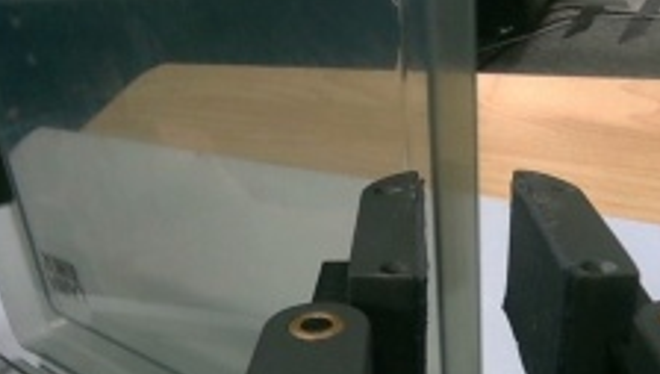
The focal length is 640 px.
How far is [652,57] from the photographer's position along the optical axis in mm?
1340

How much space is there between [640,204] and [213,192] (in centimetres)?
16.4

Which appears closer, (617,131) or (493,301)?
(493,301)

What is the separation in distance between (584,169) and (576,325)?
20.9 cm

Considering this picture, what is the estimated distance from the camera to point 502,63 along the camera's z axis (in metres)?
1.574

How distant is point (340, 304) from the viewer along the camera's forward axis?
2.91 inches

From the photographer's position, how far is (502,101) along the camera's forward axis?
325mm

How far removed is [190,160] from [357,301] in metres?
0.128

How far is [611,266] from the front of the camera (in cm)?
7.5

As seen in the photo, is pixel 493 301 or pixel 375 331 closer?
pixel 375 331

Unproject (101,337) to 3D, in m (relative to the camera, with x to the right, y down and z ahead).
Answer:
(-0.087, 0.058, 0.257)

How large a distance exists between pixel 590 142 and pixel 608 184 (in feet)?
0.091

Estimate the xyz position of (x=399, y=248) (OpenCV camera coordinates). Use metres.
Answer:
(0.009, 0.008, 0.080)

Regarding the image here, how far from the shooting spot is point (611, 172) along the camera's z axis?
0.849ft

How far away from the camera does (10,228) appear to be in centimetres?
27.5

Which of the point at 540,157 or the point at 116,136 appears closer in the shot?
the point at 116,136

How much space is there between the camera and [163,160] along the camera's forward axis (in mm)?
204
